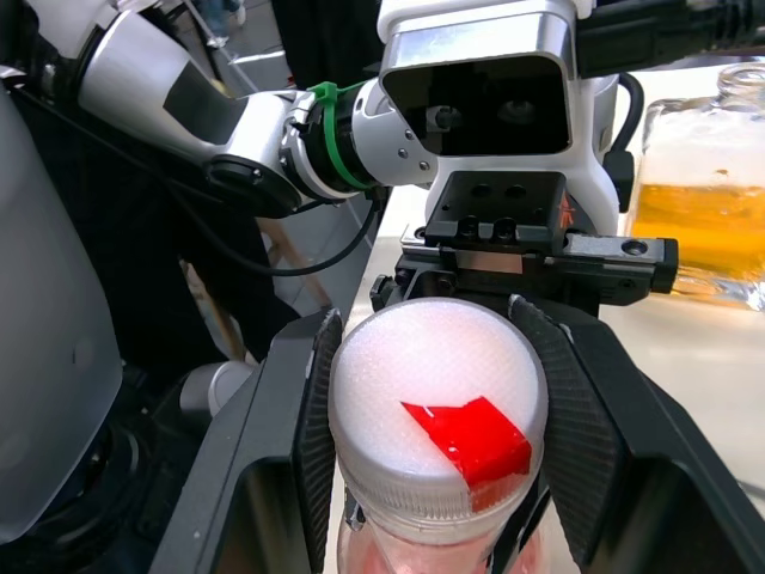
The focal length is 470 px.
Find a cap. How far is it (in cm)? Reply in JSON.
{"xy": [435, 396], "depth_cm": 7.6}
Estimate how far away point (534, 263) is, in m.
0.128
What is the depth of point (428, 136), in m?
0.134
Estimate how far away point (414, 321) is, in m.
0.089
